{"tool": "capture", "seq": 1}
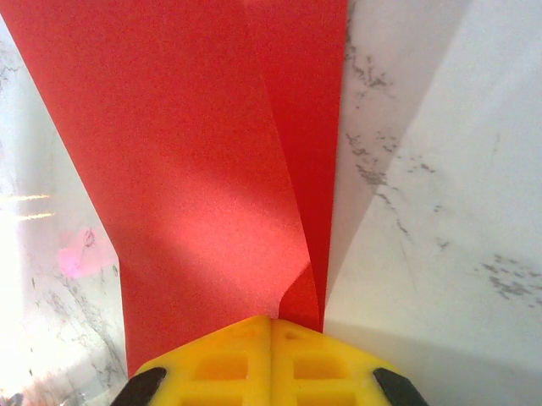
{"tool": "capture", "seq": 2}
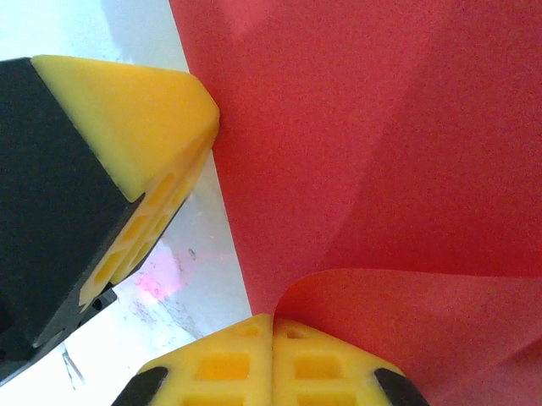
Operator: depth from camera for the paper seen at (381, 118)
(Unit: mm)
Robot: Roughly 65 mm from the viewpoint.
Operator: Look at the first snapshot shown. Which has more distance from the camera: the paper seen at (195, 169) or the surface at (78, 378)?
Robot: The surface at (78, 378), it's more distant.
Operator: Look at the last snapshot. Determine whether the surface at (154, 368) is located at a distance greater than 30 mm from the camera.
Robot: Yep
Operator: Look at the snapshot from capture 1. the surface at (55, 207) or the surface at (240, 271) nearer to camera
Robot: It's the surface at (240, 271).
